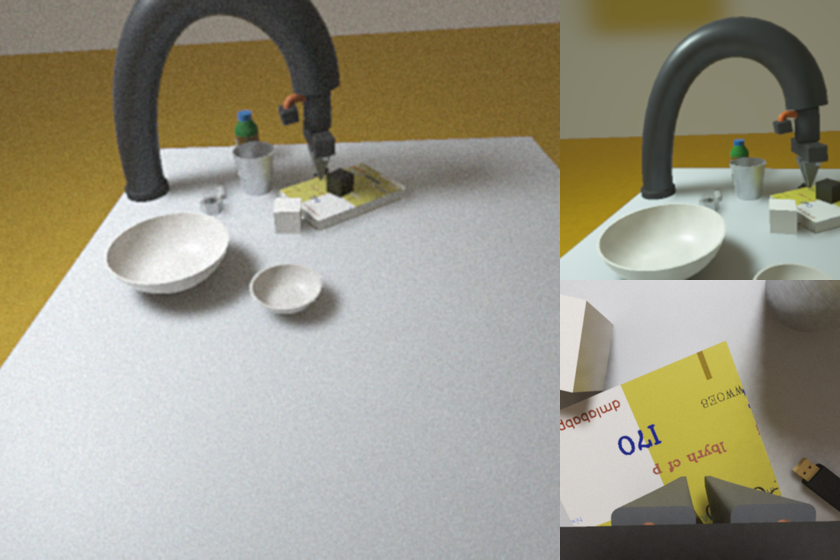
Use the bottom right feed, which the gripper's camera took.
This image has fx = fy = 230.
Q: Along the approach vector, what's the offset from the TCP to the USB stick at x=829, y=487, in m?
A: 0.03 metres
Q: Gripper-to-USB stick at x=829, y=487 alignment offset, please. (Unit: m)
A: right: 0.09 metres / down: 0.02 metres
